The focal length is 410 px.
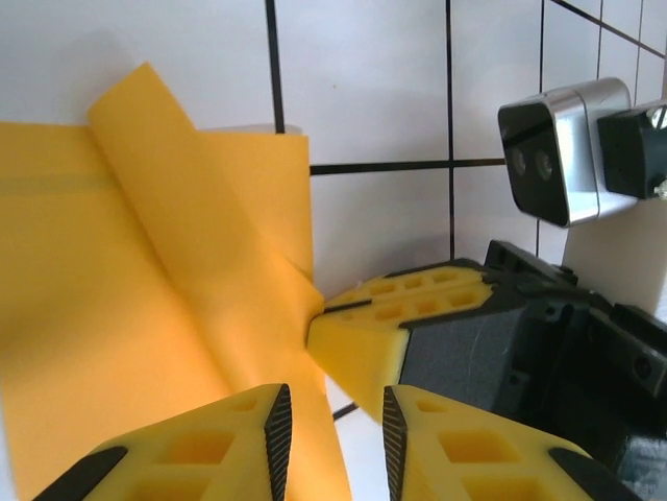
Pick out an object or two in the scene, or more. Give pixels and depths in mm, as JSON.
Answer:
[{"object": "paper", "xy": [125, 313], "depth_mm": 114}]

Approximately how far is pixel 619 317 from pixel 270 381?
113mm

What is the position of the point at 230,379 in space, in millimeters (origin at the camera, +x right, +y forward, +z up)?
(-33, 134, -41)

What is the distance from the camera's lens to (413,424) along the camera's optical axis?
0.231 ft

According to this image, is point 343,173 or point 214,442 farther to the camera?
point 343,173

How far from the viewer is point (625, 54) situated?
35.5cm

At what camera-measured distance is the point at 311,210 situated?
0.152 meters

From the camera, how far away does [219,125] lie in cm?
12.6

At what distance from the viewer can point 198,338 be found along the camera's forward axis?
128 mm

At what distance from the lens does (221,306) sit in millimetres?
126

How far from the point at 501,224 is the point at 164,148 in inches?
7.82

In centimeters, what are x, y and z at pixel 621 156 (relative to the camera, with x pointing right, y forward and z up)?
(8.1, 11.4, 2.7)

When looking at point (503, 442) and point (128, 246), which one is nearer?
point (503, 442)

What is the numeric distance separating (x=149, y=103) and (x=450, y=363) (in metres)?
0.112

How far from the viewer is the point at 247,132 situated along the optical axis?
5.23 inches

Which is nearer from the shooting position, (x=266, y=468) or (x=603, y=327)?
(x=266, y=468)

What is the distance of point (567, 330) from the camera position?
0.127 meters

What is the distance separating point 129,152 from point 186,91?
2.7cm
